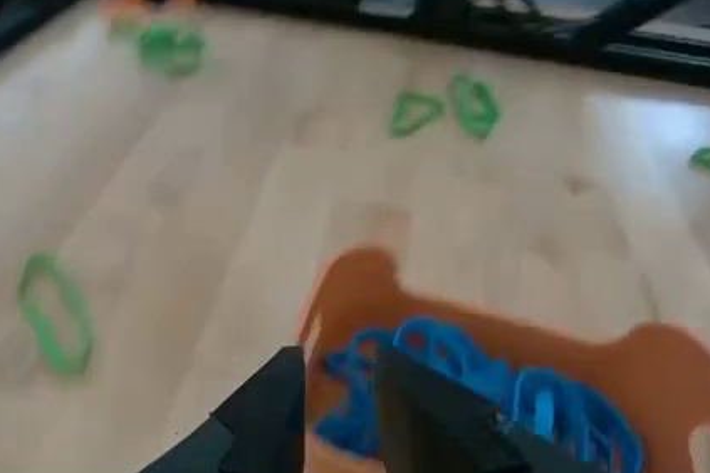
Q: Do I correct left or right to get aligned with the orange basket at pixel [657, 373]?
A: right
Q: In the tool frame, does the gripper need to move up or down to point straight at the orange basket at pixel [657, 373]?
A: down
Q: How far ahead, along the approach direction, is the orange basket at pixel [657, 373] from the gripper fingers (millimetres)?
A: 96
